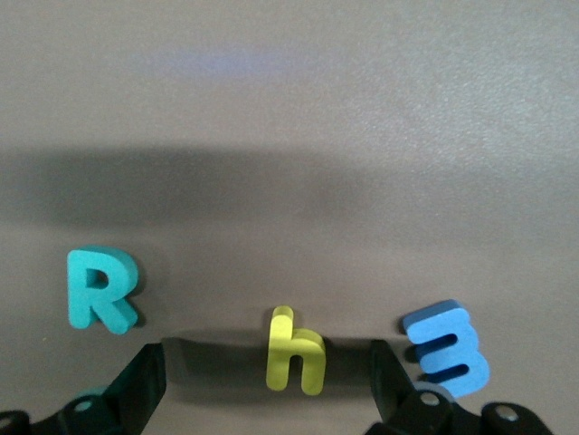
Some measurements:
**Question:** Sideways, where's the blue letter at pixel column 448, row 350 compared to the fingertips?
**Answer:** 2.8 in to the right

**Question:** Tell me the distance from the viewpoint to the blue letter at pixel column 448, row 350.
**Answer:** 5.2 in

